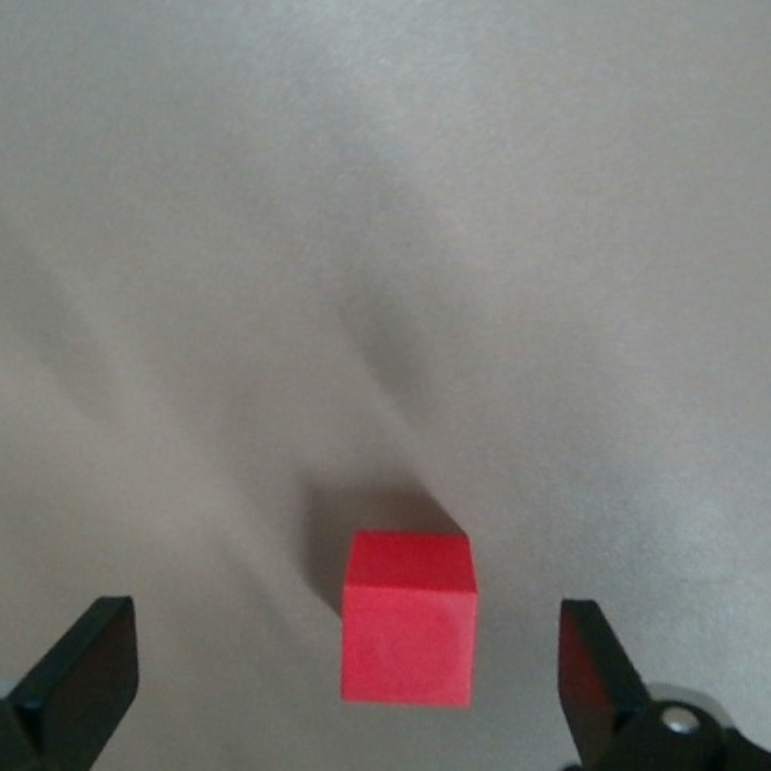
Q: In this wrist-cam shot, is the red cube at [409, 617] on the left or the right side of the fingers? Return JSON.
A: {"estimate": "right"}
Q: How far above or below the gripper's pointing line is the red cube at [409, 617] in the wrist camera image? (in millimetres) Return JSON. Use signs: + is down.
A: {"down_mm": -4}
Q: Along the approach vector, what's the offset from the TCP to the red cube at [409, 617]? (in millimetres) Return JSON.
A: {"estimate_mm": 6}
